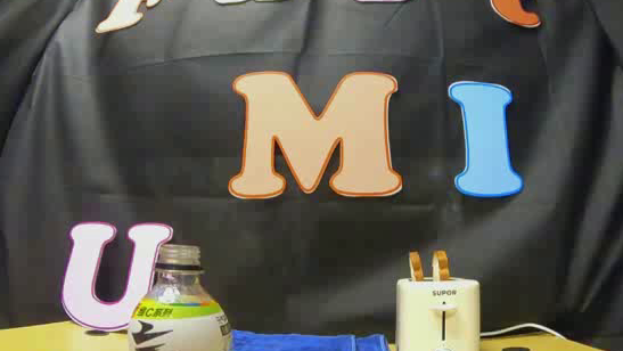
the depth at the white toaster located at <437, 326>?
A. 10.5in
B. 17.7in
B
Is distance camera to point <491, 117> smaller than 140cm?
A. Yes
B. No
A
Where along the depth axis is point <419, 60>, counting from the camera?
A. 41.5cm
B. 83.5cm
B
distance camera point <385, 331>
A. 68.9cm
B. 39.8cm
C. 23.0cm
A
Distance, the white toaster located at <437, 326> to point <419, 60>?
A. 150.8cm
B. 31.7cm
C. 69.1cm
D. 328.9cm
C
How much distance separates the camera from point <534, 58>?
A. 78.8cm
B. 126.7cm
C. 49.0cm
A
